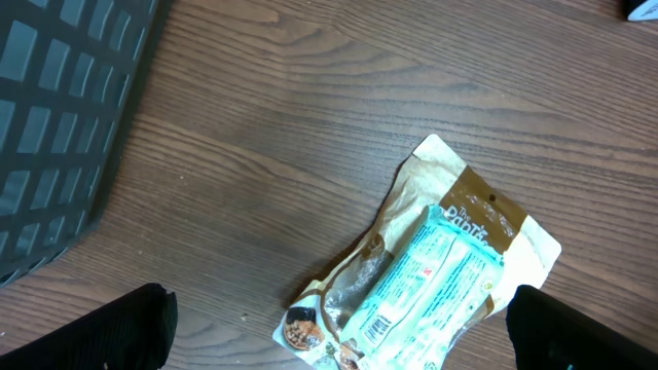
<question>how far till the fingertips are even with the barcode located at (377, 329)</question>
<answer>11.0 cm</answer>
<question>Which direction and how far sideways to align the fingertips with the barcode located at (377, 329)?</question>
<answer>right 3.7 cm</answer>
